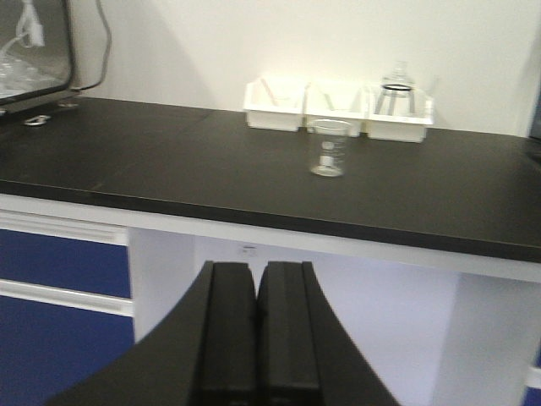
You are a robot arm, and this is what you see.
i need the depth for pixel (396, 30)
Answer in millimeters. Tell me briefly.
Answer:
From the viewpoint of this photo, pixel (396, 30) is 1194 millimeters away.
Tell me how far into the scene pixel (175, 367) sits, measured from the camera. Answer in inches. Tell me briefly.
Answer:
Relative to the camera, pixel (175, 367) sits at a depth of 2.9 inches.
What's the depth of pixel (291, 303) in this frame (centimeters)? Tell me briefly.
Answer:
Seen from the camera, pixel (291, 303) lies at a depth of 9.8 centimeters.
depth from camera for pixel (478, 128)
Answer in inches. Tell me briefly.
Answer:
From the lens, pixel (478, 128) is about 49.3 inches away.
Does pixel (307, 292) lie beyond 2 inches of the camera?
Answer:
Yes
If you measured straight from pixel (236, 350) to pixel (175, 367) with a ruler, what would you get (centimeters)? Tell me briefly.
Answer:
Taking depth into account, pixel (236, 350) and pixel (175, 367) are 1.7 centimeters apart.
